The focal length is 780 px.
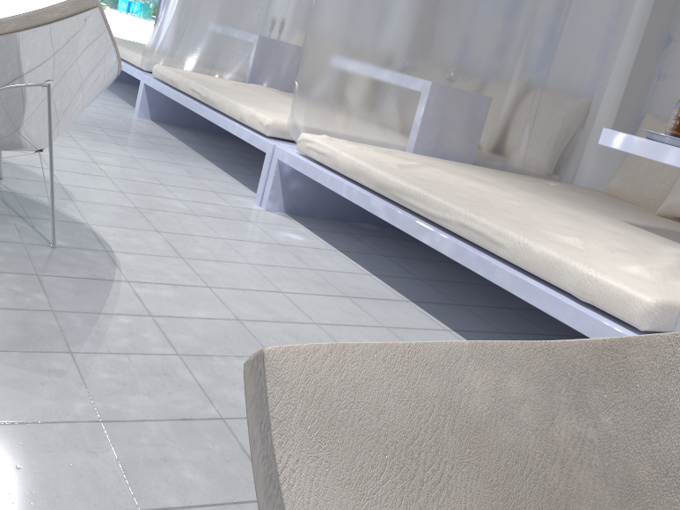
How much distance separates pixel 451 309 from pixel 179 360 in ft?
4.12

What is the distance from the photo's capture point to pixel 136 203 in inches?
122

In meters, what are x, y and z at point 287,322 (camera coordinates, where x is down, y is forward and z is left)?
(0.19, 2.25, 0.15)

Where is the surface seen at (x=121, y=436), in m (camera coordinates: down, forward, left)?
(0.33, 1.45, 0.40)

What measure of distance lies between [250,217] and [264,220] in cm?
6

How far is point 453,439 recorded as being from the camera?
86 centimetres

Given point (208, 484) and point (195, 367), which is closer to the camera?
point (208, 484)

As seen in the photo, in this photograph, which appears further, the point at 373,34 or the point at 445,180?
the point at 373,34

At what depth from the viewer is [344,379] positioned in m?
0.82

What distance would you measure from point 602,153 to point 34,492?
395 cm

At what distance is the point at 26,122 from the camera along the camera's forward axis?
93.8 inches

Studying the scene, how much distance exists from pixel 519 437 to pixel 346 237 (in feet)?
8.53

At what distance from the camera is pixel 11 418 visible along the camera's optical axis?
140cm

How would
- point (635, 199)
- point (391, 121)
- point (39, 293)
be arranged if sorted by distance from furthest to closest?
point (635, 199), point (391, 121), point (39, 293)

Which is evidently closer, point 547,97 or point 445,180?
point 445,180

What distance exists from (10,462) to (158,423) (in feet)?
1.00

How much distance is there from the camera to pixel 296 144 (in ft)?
12.3

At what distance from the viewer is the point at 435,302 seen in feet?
9.34

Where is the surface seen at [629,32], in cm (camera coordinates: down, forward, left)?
(-126, 441, -164)

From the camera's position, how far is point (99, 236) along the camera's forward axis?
2567mm

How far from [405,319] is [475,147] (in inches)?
72.4

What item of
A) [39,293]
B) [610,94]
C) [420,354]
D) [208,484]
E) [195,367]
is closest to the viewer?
[420,354]

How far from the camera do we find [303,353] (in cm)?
81
